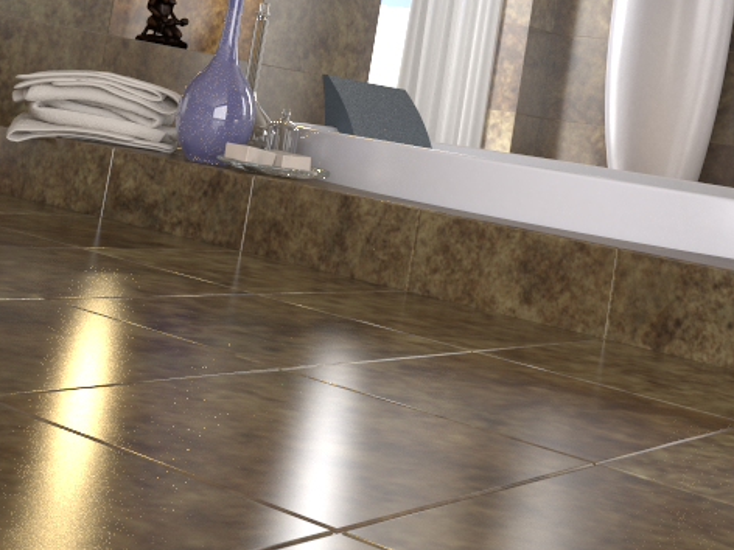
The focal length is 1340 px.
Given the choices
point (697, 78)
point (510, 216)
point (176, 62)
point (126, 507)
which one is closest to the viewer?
point (126, 507)

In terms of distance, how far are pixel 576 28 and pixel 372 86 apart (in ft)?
7.59

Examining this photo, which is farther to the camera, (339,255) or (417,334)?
(339,255)

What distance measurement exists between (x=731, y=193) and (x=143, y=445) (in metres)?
2.89

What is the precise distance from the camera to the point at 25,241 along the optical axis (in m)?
1.95

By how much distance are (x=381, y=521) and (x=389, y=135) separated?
246 centimetres

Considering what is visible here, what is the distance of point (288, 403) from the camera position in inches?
46.3

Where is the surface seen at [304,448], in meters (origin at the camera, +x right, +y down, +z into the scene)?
(-0.04, 0.12, 1.03)

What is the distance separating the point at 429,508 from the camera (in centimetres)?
93

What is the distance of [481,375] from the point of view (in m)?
1.44

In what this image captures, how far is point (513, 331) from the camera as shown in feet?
5.87

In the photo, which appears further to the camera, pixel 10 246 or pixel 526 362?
pixel 10 246

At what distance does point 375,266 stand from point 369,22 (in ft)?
8.49

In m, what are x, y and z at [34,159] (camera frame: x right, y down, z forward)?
(-0.61, -0.22, 2.55)

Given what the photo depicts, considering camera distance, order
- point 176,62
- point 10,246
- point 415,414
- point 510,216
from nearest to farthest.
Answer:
1. point 415,414
2. point 10,246
3. point 510,216
4. point 176,62

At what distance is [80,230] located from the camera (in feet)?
7.17

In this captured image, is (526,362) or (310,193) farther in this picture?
(310,193)

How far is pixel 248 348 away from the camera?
1.39 meters

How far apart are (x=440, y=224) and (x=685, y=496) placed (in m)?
0.99

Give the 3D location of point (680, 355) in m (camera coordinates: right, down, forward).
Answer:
(0.41, 0.10, 1.79)

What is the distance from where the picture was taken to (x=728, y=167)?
5.07 m

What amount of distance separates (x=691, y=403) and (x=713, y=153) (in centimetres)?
382

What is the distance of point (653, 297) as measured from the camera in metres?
1.81
